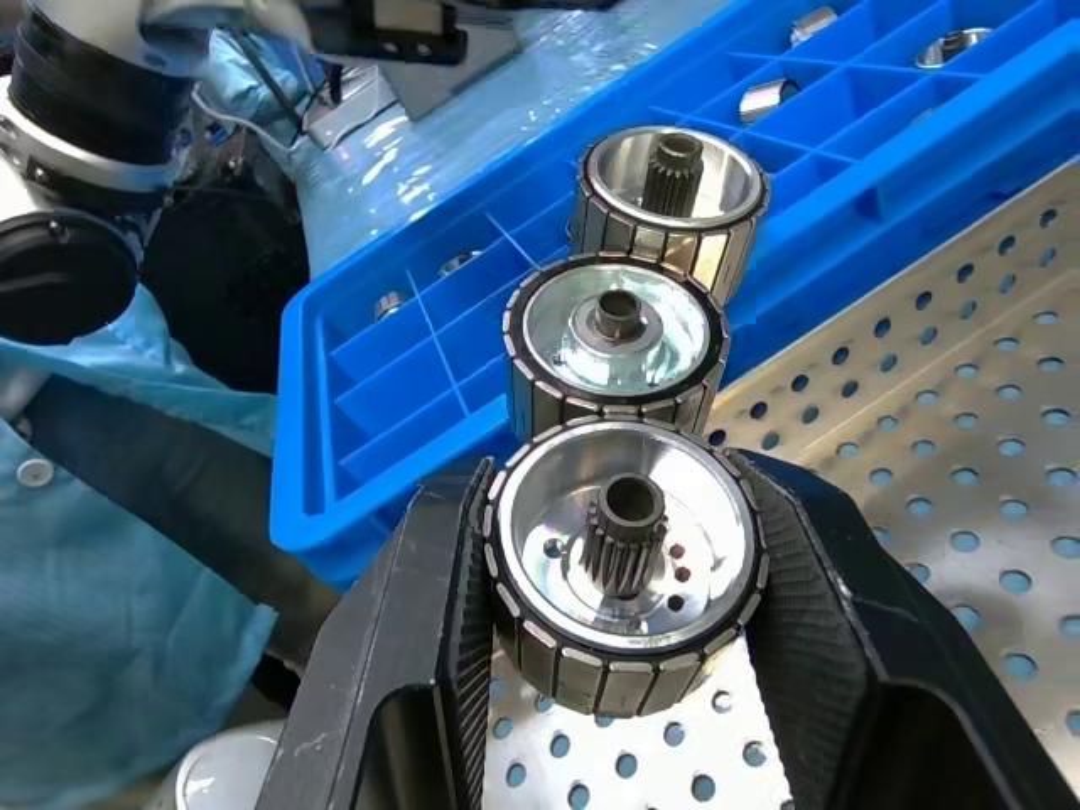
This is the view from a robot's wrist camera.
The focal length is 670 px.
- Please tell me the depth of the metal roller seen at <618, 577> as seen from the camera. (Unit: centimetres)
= 8
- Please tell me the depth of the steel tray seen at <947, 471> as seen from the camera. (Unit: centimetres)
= 18
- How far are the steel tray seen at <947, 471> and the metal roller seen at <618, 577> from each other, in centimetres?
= 14
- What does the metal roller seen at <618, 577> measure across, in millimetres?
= 33
